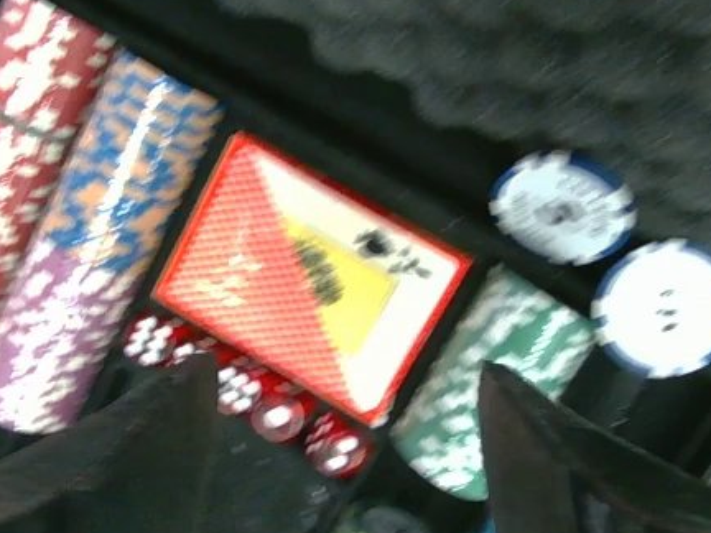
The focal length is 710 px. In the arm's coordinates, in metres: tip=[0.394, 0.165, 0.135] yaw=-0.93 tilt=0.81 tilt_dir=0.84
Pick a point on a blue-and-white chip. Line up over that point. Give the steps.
Blue-and-white chip: at (670, 303)
Spot straight below the gripper: (403, 321)
Offset right in the image ~ 0.081 m
Offset up in the image ~ 0.010 m
Image right, in the arm's axes = (cos(yaw), sin(yaw)) = (cos(-0.93), sin(-0.93)) = (0.598, -0.802)
Image up, in the arm's axes = (-sin(yaw), cos(yaw)) = (0.802, 0.598)
Move = offset right * image right + offset up * image up = 0.081 * (0.598, -0.802) + 0.010 * (0.802, 0.598) = (0.056, -0.059) m
New position = tip + move = (0.394, 0.165) + (0.056, -0.059) = (0.450, 0.106) m
Length of the move = sqrt(0.056**2 + (-0.059)**2) = 0.081 m
Lined up already (within 0.02 m)? 0.081 >= 0.02, so no
